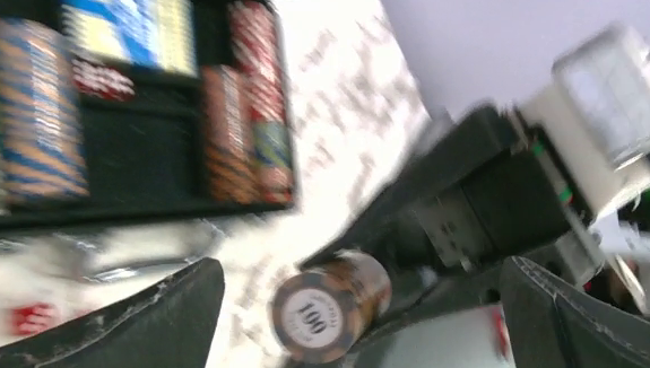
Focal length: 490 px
Q: The surface at (263, 269) is how far from the surface at (603, 199)? Roughly is fine.
A: approx. 35 centimetres
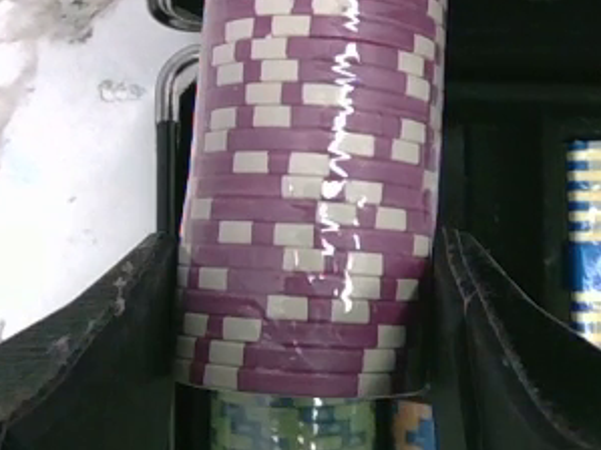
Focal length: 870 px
Q: The surface at (557, 93) is how far from the surface at (7, 408)? Roughly is fine.
A: approx. 16 centimetres
